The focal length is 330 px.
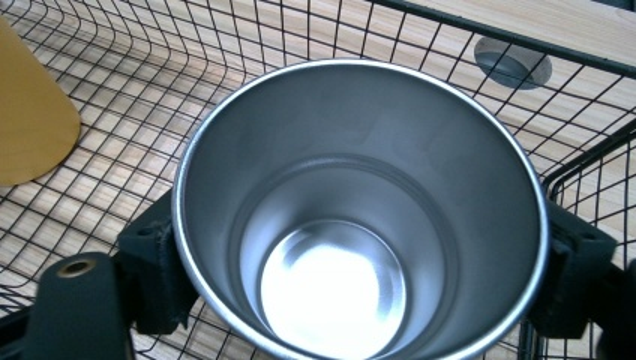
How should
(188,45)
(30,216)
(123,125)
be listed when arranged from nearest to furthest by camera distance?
(30,216)
(123,125)
(188,45)

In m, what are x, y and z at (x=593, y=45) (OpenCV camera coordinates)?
(0.187, -0.092, 0.219)

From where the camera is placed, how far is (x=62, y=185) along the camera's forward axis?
164mm

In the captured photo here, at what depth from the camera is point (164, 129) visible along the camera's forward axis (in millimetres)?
180

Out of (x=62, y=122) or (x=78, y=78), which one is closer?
(x=62, y=122)

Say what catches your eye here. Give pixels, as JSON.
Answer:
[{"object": "steel cup", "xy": [360, 210]}]

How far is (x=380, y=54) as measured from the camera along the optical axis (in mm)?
212

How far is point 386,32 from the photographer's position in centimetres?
21.8

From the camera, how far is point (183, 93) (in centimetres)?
19.1

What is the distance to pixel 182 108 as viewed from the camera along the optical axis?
0.187 m

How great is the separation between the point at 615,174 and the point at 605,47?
10.0 centimetres

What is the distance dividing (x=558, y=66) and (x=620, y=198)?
0.092 meters

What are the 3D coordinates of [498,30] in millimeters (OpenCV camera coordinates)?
(65, -54, 116)

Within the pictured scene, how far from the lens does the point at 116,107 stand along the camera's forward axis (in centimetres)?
18.5

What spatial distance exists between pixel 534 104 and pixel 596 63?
0.094m

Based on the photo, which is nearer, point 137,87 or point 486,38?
point 137,87

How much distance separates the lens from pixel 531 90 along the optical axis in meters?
0.201

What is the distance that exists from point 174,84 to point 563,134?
230mm
